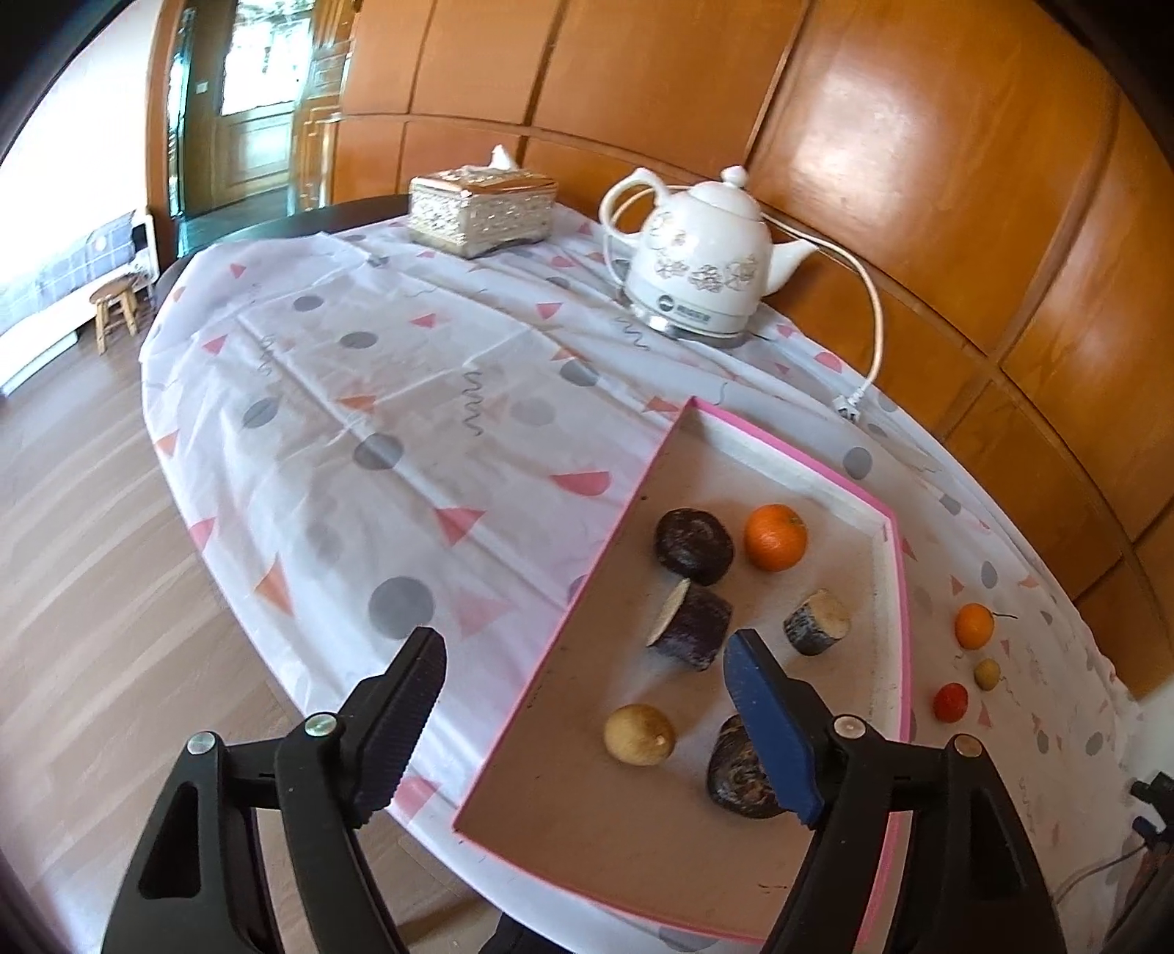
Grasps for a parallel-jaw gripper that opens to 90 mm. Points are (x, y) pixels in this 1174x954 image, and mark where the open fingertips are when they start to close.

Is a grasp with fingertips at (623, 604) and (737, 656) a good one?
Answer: Yes

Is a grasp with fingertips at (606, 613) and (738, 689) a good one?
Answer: Yes

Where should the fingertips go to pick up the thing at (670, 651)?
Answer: [[635, 613], [723, 658]]

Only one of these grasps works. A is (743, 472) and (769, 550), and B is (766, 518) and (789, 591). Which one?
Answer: B

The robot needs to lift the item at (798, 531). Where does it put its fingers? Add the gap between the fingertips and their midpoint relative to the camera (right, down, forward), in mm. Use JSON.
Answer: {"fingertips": [[728, 517], [801, 584]], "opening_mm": 63, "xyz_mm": [111, 25, 259]}

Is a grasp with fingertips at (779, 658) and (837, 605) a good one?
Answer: Yes

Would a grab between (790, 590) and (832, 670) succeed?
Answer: Yes

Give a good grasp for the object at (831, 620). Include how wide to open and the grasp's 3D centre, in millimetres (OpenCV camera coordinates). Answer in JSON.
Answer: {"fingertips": [[785, 594], [835, 665]], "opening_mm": 53, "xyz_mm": [131, 69, 231]}

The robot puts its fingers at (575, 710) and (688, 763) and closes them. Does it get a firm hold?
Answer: Yes

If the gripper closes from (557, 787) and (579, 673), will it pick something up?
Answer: No

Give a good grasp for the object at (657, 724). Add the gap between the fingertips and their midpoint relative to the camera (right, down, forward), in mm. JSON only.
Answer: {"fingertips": [[601, 692], [661, 788]], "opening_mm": 50, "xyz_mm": [20, 97, 172]}

